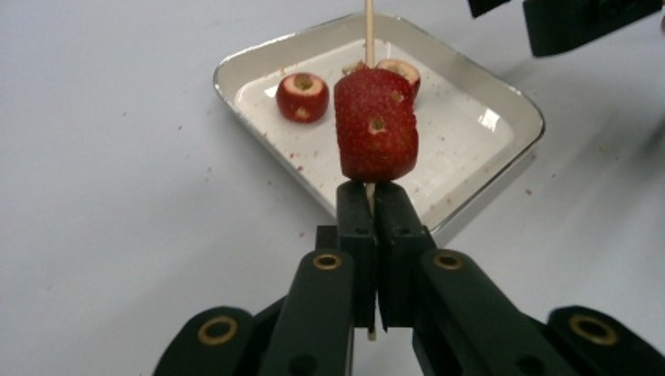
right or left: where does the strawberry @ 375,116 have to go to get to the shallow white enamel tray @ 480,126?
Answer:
right
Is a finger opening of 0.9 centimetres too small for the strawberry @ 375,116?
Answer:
Yep
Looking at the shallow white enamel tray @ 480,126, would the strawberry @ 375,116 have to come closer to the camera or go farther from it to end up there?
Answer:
farther
